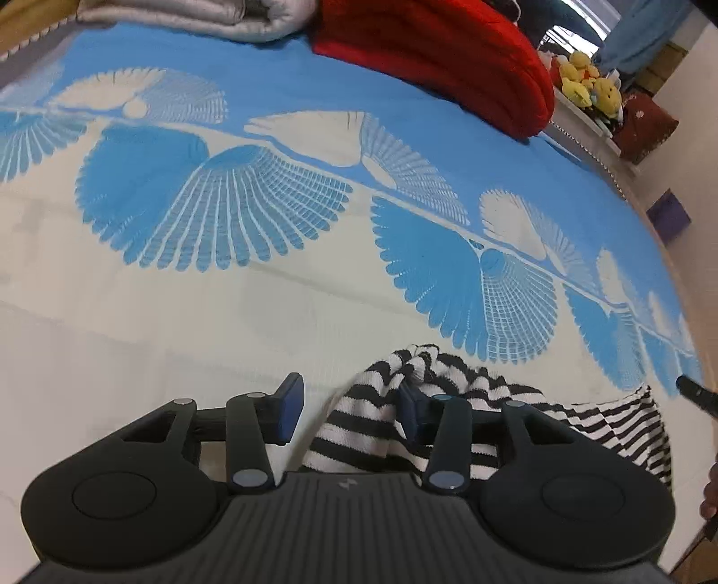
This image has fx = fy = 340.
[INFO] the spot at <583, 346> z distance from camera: 35.3 centimetres
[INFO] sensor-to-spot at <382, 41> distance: 49.1 centimetres
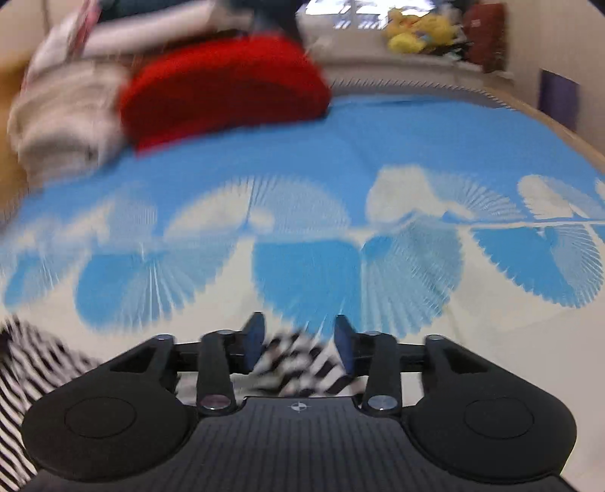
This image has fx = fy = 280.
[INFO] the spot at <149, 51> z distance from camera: 56.4 centimetres
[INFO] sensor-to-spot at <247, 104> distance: 62.4 centimetres
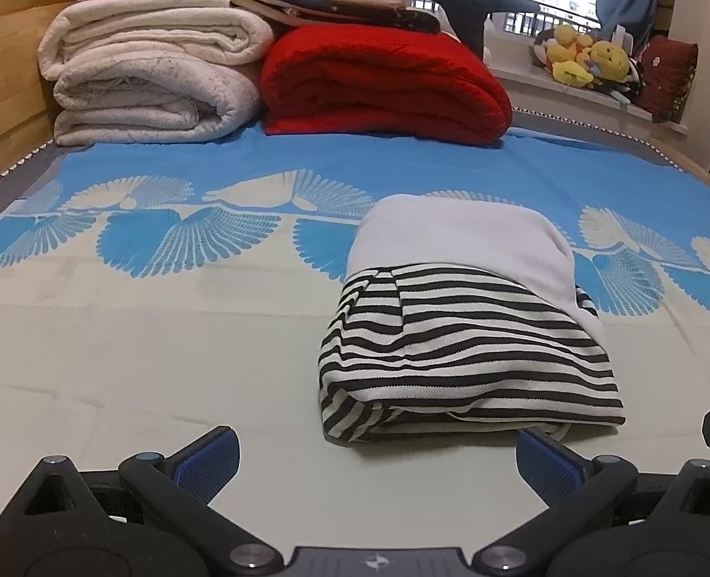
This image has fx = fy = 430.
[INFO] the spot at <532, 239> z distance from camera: 41.3 centimetres
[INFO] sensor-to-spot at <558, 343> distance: 32.8 centimetres
